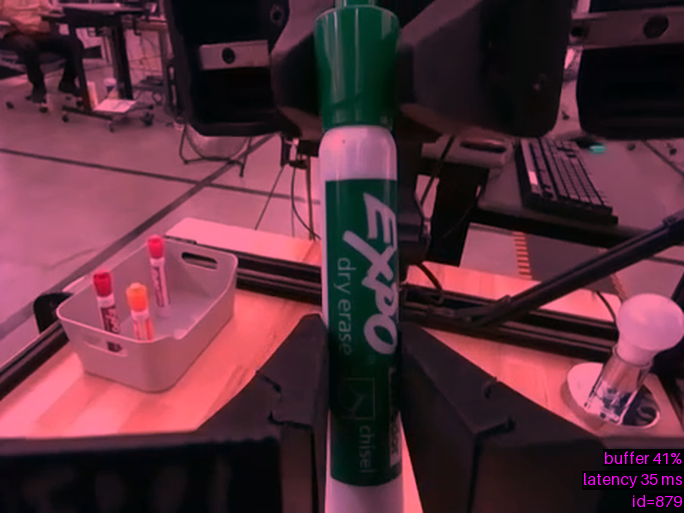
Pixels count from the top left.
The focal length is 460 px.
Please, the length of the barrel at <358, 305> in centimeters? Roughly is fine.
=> Approximately 7 cm
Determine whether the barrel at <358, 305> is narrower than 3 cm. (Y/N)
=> Y
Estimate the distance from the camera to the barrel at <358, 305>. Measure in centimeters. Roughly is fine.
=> Approximately 9 cm
